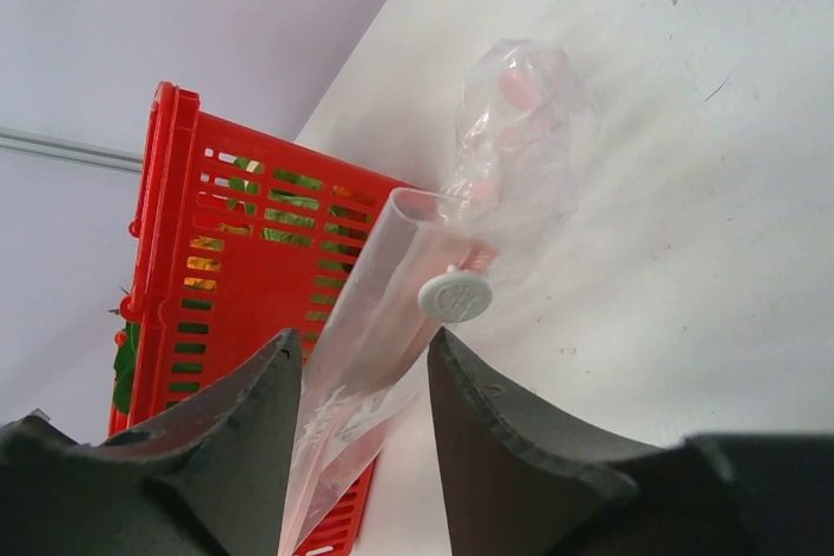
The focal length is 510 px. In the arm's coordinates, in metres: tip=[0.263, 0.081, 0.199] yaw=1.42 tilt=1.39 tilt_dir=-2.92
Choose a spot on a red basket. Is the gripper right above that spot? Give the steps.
Red basket: at (240, 271)
Going straight down, the gripper lands at: (728, 360)
Offset right in the image ≈ -0.235 m
Offset up in the image ≈ 0.082 m
Image right, in the arm's axes = (cos(yaw), sin(yaw)) = (cos(1.42), sin(1.42)) = (0.150, 0.989)
Image up, in the arm's axes = (-sin(yaw), cos(yaw)) = (-0.989, 0.150)
Move = offset right × image right + offset up × image up = -0.235 × (0.150, 0.989) + 0.082 × (-0.989, 0.150) = (-0.116, -0.220) m
Goal = tip + move = (0.263, 0.081) + (-0.116, -0.220) = (0.147, -0.139) m
Length of the move = √((-0.116)² + (-0.220)²) = 0.249 m
Lined up (within 0.02 m)? 0.249 ≥ 0.02, so no
